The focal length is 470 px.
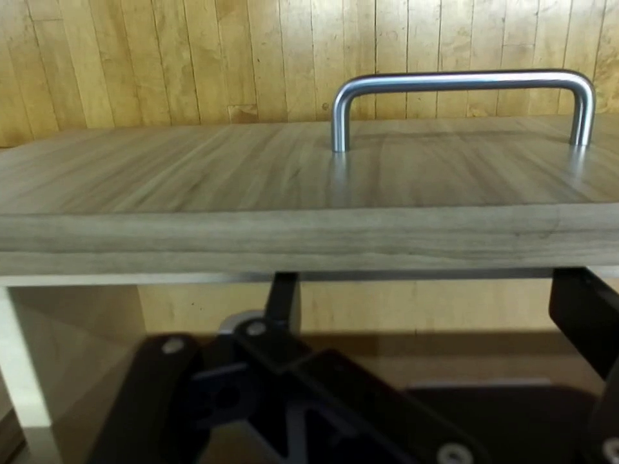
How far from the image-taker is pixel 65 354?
20.5cm

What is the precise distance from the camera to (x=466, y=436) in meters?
0.073

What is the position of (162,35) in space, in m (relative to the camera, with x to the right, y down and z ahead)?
(-0.270, -0.362, 0.888)

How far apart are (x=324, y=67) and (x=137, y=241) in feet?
2.661

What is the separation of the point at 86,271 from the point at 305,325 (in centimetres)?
14.6

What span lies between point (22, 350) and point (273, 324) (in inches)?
4.58

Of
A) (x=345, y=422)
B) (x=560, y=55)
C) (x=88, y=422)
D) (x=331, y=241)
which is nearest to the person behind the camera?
(x=345, y=422)

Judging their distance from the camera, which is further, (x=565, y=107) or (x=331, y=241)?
(x=565, y=107)

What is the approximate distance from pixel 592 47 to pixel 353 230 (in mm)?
933

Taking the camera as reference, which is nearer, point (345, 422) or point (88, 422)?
point (345, 422)

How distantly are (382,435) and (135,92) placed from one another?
3.166 ft

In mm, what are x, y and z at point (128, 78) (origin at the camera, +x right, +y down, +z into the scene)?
(-341, -290, 917)

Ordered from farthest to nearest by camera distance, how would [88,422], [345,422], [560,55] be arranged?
[560,55]
[88,422]
[345,422]

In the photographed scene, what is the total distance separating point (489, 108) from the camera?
2.952 ft

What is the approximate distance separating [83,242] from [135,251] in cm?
1.6

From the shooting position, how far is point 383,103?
2.996 feet

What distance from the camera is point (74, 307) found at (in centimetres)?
21.1

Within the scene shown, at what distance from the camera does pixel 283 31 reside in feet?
2.864

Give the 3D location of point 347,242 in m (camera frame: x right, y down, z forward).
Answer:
(0.012, 0.003, 0.140)

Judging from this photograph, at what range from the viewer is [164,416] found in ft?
0.292

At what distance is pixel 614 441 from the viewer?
7.0cm

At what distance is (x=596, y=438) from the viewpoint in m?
0.071
